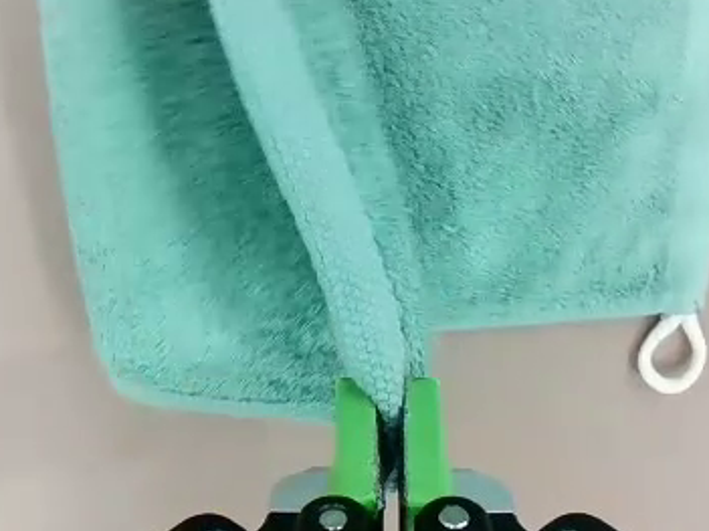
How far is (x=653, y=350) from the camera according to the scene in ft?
0.81

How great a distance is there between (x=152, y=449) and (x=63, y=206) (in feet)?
0.28

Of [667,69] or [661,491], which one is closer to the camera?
[667,69]

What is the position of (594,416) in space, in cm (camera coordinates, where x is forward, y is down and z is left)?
(25.4, 5.6, -8.8)

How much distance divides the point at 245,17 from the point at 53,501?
186mm

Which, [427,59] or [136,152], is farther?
[427,59]

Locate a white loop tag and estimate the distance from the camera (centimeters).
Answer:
(675, 348), 25.0 centimeters

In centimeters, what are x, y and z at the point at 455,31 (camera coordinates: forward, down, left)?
(19.8, -6.6, -2.8)

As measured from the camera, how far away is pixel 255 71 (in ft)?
0.44

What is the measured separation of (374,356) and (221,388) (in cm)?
8.0

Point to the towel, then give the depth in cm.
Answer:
(380, 33), 19.5 cm

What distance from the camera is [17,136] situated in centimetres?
19.2

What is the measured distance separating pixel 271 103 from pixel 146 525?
0.17m

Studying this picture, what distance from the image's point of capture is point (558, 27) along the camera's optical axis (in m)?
0.20

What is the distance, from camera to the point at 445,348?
9.24 inches

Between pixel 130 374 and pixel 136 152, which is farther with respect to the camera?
pixel 130 374

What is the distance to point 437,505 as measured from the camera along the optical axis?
110mm

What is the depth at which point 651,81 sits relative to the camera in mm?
211

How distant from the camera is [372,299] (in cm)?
13.7
